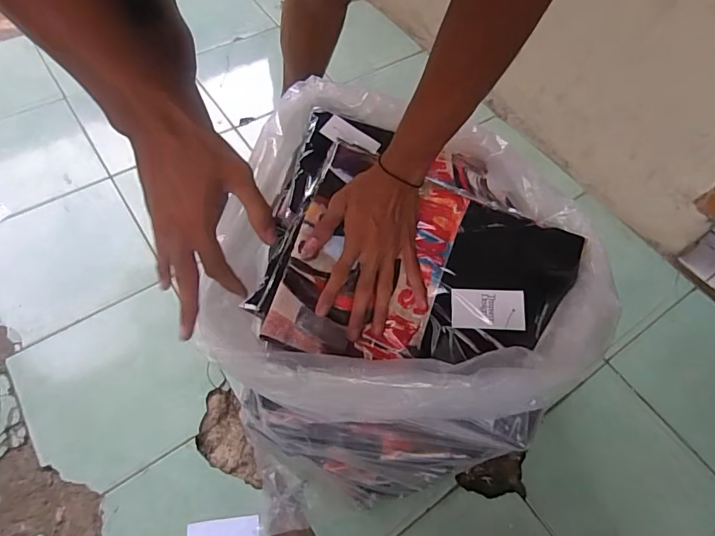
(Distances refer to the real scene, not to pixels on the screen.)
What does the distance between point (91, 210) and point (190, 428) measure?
0.523 meters

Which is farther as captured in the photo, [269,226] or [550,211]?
[550,211]

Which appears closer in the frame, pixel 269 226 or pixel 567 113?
pixel 269 226

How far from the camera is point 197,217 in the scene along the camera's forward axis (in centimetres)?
36.9

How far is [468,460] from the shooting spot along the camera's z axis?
1.836ft

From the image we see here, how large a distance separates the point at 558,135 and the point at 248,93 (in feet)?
5.902

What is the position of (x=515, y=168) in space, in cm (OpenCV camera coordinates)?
(21.6, -13.6, 63.0)

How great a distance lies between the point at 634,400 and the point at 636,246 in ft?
1.180

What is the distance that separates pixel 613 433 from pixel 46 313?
1048 millimetres

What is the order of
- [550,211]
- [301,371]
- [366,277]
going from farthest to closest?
1. [550,211]
2. [366,277]
3. [301,371]

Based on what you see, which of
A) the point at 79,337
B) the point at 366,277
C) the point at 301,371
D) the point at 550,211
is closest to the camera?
the point at 301,371

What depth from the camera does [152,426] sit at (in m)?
0.760

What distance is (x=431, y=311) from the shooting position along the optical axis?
52.9 centimetres

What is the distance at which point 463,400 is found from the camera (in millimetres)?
400

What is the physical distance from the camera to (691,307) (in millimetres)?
962

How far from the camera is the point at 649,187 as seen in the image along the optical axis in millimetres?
975

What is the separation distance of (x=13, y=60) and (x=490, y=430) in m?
1.353

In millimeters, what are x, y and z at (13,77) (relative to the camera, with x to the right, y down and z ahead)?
(-837, -462, 1097)

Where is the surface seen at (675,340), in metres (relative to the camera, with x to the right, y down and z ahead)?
(0.650, 0.148, 0.946)

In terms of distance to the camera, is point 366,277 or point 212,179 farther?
point 366,277

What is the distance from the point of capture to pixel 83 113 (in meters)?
1.074

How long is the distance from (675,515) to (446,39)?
0.822 metres

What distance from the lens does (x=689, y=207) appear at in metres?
0.926
